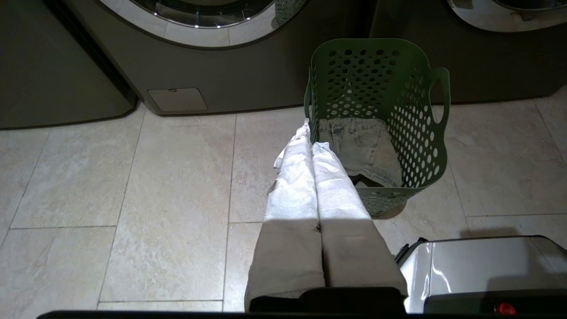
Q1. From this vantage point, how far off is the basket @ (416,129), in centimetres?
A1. 65.3 centimetres.

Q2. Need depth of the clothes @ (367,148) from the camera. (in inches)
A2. It's 30.1 inches away.

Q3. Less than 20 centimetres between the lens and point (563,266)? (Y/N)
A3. N

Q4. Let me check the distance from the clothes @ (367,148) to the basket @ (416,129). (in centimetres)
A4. Approximately 14.3 centimetres.

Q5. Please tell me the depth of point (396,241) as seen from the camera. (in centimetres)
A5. Depth: 73.5 centimetres.

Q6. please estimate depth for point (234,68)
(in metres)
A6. About 0.768 metres.

